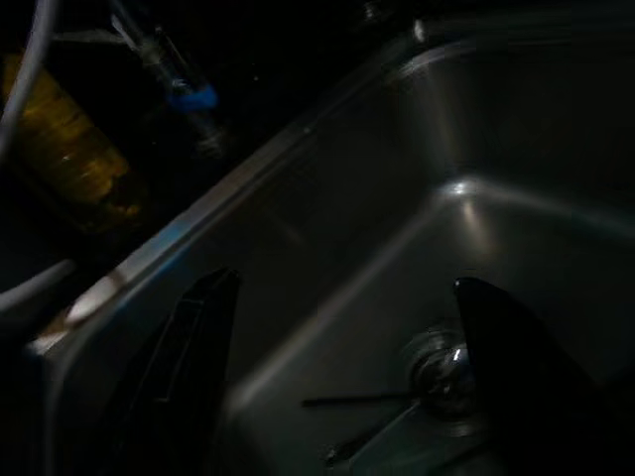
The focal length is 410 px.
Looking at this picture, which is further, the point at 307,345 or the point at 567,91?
the point at 307,345

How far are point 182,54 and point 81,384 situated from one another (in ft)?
0.951

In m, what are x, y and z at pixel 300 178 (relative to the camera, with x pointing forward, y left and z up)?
(0.419, 0.020, 0.058)

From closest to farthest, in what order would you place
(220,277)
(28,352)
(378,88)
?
(220,277) < (28,352) < (378,88)

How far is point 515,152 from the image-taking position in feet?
1.439

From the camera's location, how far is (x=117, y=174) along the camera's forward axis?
395 mm

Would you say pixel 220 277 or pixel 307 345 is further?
pixel 307 345

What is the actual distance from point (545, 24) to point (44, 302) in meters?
0.495

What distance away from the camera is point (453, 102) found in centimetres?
43.6

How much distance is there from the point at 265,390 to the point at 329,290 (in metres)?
0.136

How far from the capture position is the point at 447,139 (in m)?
0.465

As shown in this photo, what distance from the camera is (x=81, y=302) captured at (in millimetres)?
352

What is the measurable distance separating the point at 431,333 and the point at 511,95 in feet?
0.846

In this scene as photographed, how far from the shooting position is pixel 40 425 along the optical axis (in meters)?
0.278

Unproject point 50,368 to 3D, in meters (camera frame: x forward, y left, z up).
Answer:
(0.320, 0.218, -0.110)

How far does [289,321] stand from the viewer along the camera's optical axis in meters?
0.463

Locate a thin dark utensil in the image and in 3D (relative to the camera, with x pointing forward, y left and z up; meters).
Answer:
(357, 399), at (0.408, -0.040, -0.170)

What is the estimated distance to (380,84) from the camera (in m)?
0.432

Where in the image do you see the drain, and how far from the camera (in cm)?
(445, 369), 39.2 cm
